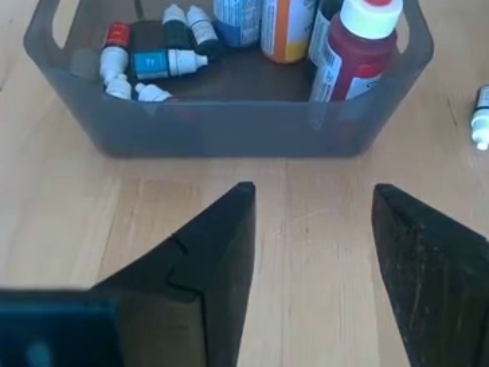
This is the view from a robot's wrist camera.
<question>If the robot grabbed the small red-labelled bottle seen at [362, 35] when it meant to grab the small white-capped bottle seen at [486, 118], did it err to the right or left?</question>
<answer>Left</answer>
<question>If something were placed exactly halfway between the small red-labelled bottle seen at [362, 35] and the small white-capped bottle seen at [486, 118], would it appear to the right of the small red-labelled bottle seen at [362, 35]?</question>
<answer>Yes</answer>
